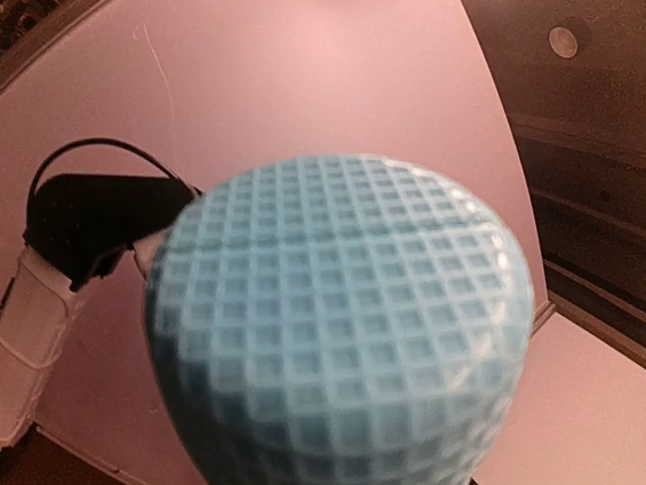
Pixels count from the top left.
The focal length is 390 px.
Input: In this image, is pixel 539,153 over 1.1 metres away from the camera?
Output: Yes.
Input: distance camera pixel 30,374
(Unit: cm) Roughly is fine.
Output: 23
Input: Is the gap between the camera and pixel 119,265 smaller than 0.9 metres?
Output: Yes.
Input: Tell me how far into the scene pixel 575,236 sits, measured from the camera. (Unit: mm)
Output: 2367
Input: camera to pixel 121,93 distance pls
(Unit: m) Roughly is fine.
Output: 0.39
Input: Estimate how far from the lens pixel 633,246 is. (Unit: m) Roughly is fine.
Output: 1.88
